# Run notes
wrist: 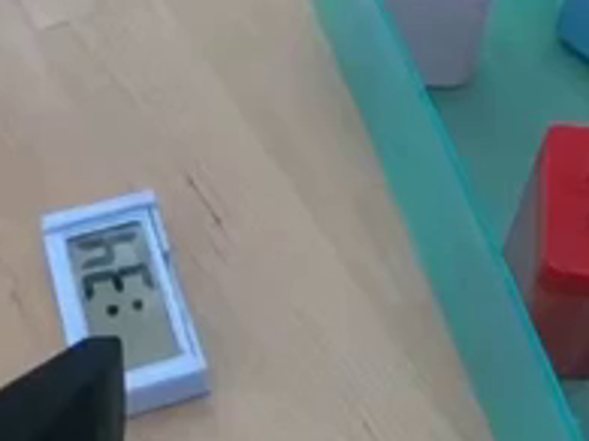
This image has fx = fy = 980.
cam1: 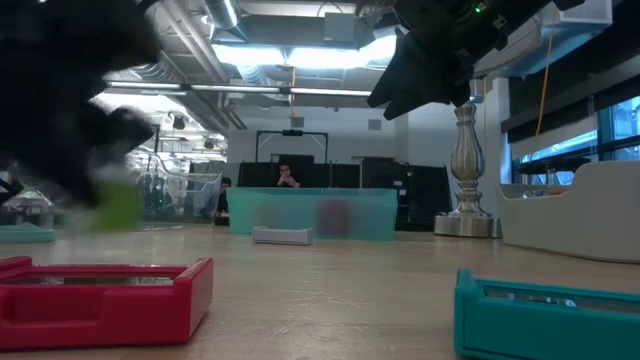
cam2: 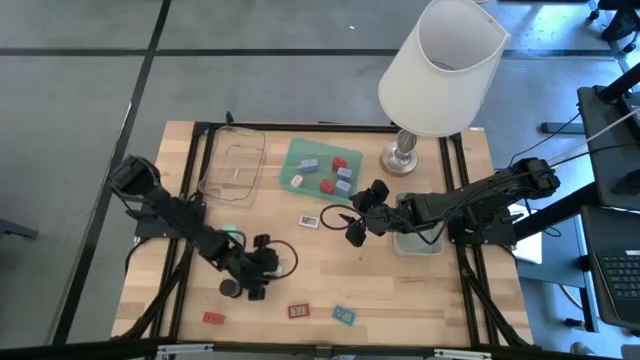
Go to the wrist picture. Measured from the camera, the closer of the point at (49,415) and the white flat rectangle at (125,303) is the point at (49,415).
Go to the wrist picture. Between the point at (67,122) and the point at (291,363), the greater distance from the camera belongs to the point at (67,122).
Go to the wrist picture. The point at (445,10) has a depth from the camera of 31 cm.
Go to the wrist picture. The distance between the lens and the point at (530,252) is 26 cm.
